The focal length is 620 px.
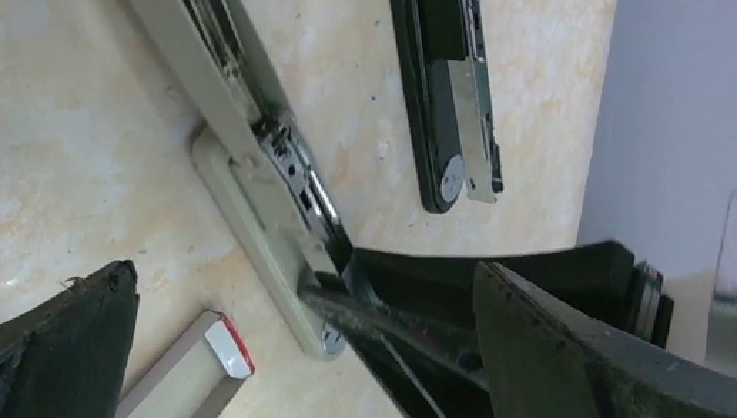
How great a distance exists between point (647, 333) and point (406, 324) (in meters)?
0.083

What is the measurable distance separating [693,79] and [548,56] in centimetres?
25.3

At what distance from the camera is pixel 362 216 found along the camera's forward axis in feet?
1.046

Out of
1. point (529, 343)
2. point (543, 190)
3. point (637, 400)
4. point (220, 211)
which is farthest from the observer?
point (543, 190)

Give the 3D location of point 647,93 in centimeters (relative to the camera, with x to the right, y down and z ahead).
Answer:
(29.2, -12.2, 67.8)

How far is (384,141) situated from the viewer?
0.319 m

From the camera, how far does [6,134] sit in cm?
15.6

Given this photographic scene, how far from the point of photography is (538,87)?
1.589 feet

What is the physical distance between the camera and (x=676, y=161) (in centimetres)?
68.6

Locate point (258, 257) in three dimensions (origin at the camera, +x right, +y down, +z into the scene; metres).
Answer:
(-0.046, 0.020, 0.250)

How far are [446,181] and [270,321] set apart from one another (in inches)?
5.72

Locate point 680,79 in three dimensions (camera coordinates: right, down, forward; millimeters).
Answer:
(315, -132, 657)

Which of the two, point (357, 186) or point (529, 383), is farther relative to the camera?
point (357, 186)

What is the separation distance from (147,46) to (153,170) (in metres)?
0.041

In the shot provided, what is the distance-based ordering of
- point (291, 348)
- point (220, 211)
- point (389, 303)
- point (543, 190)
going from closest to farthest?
point (220, 211), point (389, 303), point (291, 348), point (543, 190)

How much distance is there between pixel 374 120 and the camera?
30.5cm

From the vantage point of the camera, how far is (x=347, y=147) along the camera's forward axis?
29.2cm

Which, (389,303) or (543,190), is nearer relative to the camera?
(389,303)

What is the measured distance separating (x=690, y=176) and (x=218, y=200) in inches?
23.69

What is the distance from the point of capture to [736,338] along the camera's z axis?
166 mm

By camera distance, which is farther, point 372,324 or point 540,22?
point 540,22

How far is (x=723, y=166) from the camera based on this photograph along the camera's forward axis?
66.3 centimetres

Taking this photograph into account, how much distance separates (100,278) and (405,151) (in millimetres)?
231
